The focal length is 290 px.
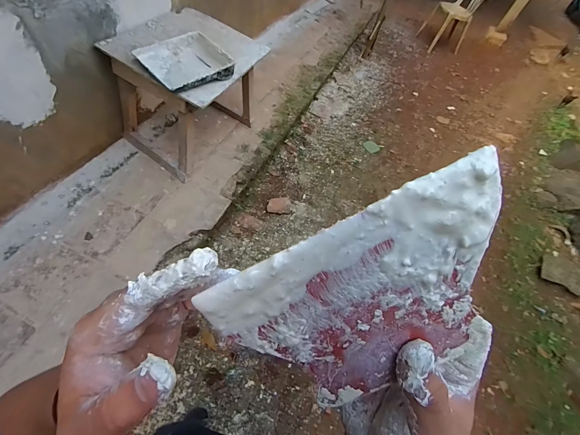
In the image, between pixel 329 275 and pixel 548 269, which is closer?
pixel 329 275

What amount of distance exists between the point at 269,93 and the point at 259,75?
234 millimetres

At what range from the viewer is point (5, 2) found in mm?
908

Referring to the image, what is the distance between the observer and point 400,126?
2.618 m

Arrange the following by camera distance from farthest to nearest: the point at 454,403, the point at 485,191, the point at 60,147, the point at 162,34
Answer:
the point at 162,34, the point at 60,147, the point at 454,403, the point at 485,191

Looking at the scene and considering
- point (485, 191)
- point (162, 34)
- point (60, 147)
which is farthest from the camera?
point (162, 34)

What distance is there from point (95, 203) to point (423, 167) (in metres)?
2.266

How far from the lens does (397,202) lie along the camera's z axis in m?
0.104

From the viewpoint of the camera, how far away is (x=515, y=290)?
1782 mm

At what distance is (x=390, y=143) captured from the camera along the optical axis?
244.1 centimetres

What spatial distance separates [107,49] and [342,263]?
1575mm

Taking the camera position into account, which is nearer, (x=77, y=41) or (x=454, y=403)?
(x=454, y=403)

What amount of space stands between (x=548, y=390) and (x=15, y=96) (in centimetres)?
274.1

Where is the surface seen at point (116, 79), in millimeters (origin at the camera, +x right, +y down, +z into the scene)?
(-834, -665, 1376)

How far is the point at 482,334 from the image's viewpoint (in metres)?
0.143

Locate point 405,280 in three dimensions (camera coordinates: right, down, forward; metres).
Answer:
(0.049, 0.027, 0.121)

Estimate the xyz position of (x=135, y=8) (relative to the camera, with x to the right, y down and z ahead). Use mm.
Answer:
(-722, -975, 1337)

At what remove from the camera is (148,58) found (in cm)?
122.6

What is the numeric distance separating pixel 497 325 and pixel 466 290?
2.035 meters

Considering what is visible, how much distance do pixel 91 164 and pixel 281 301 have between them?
67.74 inches

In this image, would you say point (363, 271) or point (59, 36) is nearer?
point (363, 271)

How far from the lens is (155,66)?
48.13 inches

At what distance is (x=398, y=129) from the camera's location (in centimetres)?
259.2
